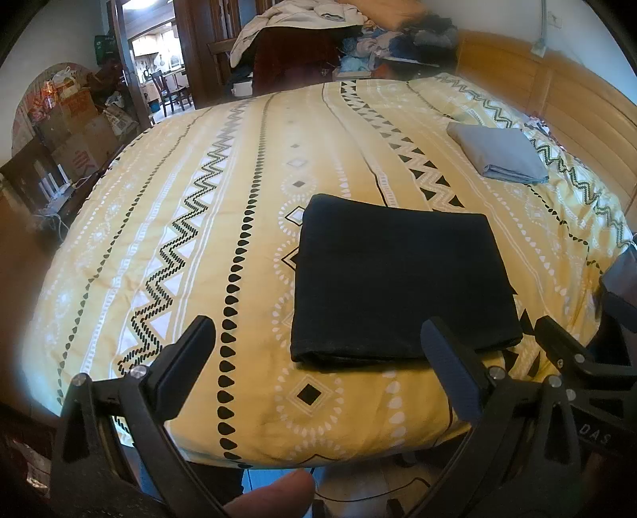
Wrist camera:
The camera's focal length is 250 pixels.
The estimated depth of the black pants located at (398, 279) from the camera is 306 millimeters.
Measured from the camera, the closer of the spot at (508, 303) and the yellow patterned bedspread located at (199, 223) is the spot at (508, 303).
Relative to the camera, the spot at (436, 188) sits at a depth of 491 millimeters.
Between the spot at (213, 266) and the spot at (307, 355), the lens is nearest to the spot at (307, 355).
